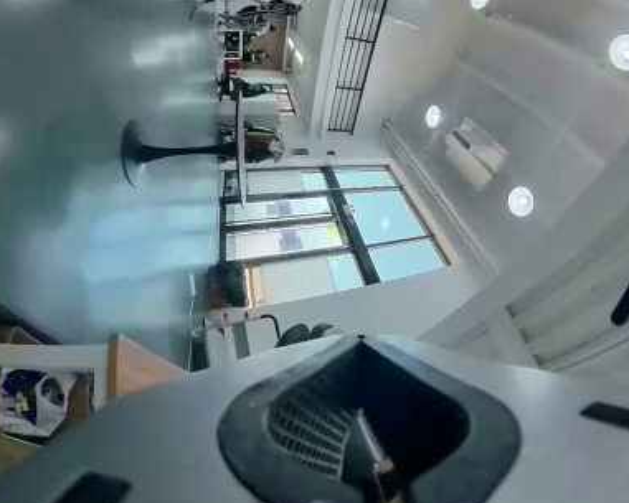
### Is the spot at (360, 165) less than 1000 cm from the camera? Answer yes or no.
Yes.

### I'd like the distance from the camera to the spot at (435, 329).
243.6 cm from the camera.

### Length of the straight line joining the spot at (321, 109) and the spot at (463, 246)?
~463.2 cm

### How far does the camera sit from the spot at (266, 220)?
479.6 cm or so.

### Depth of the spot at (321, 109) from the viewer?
The spot at (321, 109) sits about 551.4 cm away.

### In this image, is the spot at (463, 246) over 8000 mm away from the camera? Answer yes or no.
No.

